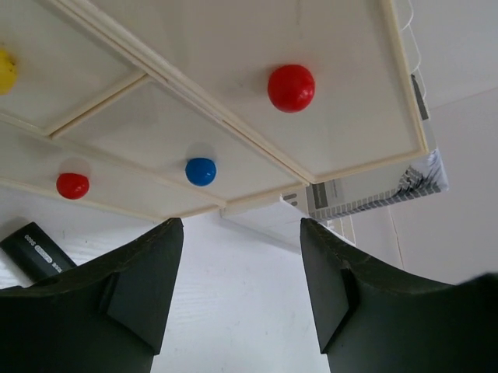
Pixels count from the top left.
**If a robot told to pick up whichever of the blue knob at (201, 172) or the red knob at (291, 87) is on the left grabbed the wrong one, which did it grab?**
the red knob

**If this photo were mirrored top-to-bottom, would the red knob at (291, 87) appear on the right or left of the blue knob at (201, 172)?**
right

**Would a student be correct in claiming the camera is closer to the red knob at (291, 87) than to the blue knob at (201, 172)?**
yes

